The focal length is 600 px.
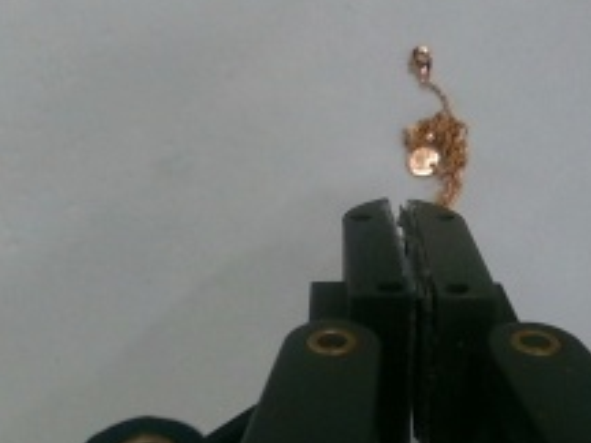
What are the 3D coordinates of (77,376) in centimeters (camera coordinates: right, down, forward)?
(-4.2, 3.0, 11.8)

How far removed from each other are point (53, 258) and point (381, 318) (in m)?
0.076

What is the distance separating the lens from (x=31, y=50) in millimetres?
146

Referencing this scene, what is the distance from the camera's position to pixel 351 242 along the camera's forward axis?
98 millimetres

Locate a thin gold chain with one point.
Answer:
[436,143]

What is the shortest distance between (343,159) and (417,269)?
48 mm

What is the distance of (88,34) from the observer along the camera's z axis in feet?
0.482

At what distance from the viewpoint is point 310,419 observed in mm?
63

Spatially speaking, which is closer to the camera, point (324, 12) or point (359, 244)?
point (359, 244)

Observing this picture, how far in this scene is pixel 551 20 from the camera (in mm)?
144

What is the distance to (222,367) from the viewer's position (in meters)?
0.117

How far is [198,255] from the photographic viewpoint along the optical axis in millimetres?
126

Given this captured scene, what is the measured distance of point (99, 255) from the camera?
5.01 inches

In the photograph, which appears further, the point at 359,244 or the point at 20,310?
the point at 20,310

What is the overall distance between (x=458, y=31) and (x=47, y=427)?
12.5cm

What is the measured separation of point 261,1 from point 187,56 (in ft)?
0.075

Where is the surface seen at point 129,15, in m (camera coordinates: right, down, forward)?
(-0.038, -0.048, 0.149)

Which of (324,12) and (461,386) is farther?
(324,12)
